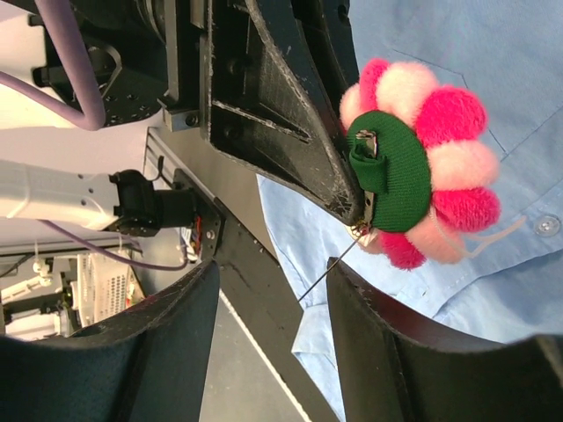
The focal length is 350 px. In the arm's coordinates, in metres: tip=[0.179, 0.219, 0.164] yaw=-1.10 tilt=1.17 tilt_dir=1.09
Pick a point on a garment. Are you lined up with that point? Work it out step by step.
Garment: pixel (497, 48)
Spot straight below the gripper: (445, 240)
Gap right in the picture ≈ 0.032 m
Gap up in the picture ≈ 0.120 m
Picture right, in the arm's axes = (cos(yaw), sin(yaw)) = (cos(-1.10), sin(-1.10)) = (0.454, -0.891)
Picture up, in the arm's axes = (-sin(yaw), cos(yaw)) = (0.891, 0.454)
Move = gap right * picture right + gap up * picture up = 0.032 * (0.454, -0.891) + 0.120 * (0.891, 0.454) = (0.121, 0.026) m
Goal = tip + move = (0.179, 0.219) + (0.121, 0.026) = (0.300, 0.245) m
Distance to move = sqrt(0.121^2 + 0.026^2) = 0.124 m
Lined up (within 0.02 m)? 0.124 >= 0.02, so no
